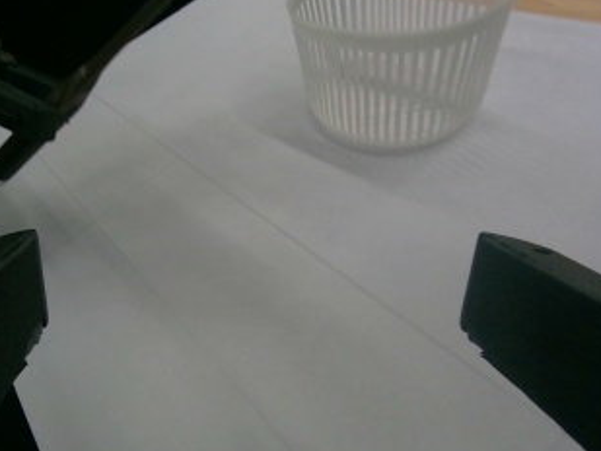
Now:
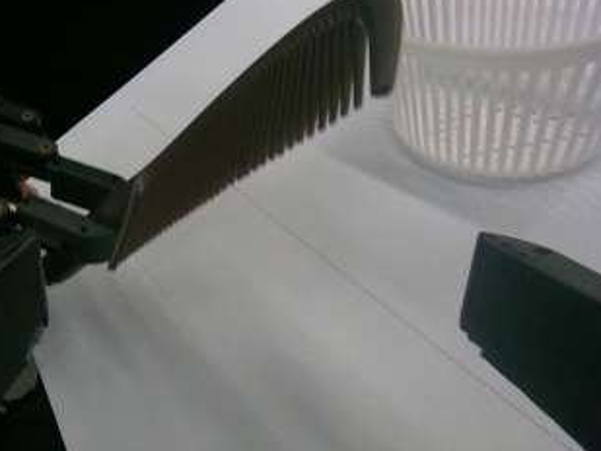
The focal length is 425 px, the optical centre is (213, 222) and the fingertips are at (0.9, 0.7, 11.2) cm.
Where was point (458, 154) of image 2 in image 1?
[355, 126]
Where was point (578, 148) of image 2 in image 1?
[440, 123]
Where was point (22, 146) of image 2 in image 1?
out of view
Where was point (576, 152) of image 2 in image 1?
[439, 127]
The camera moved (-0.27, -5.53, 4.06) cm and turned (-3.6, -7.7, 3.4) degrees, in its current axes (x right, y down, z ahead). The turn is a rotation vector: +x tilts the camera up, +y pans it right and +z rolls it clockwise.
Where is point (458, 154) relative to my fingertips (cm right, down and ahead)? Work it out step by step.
In image 1: (355, 126)
Lens distortion: small
Without the rotation = (355, 126) rotated by (3.6, 7.7, -3.4) degrees = (418, 80)
Disparity in y = 80 - 154 = -74 px
Pixels from centre = 80 - 222 = -142 px
Depth = (focal length * move down - pixels from centre * move ahead) / disparity = (425 * (-5.53) - (-142) * 4.06) / (-74) = (-2350.25 - (-576.52)) / (-74) = -1773.73 / (-74) = 24.0 cm
Right of the camera = (x - centre x) * depth / focal length = (458 - 213) * 24.0 / 425 = 13.8 cm
Down from the camera = (y - centre y) * depth / focal length = (154 - 222) * 24.0 / 425 = -3.8 cm
Offset = (right, down, depth) - fingertips = (13.8, -3.8, 24.0) - (0.9, 0.7, 11.2) = (12.9, -4.5, 12.8) cm
Is that point where the fingertips would close? no
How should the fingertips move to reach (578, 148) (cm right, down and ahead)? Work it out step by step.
In image 1: (440, 123)
Lens distortion: small
Without the rotation = (440, 123) rotated by (3.6, 7.7, -3.4) degrees = (517, 68)
Disparity in y = 68 - 148 = -80 px
Pixels from centre = 68 - 222 = -154 px
Depth = (focal length * move down - pixels from centre * move ahead) / disparity = (425 * (-5.53) - (-154) * 4.06) / (-80) = (-2350.25 - (-625.24)) / (-80) = -1725.01 / (-80) = 21.6 cm
Right of the camera ≈ 18.8 cm
Down from the camera ≈ -3.8 cm
Offset = (right, down, depth) - fingertips = (18.8, -3.8, 21.6) - (0.9, 0.7, 11.2) = (17.9, -4.5, 10.4) cm
Is that point where the fingertips would close? no
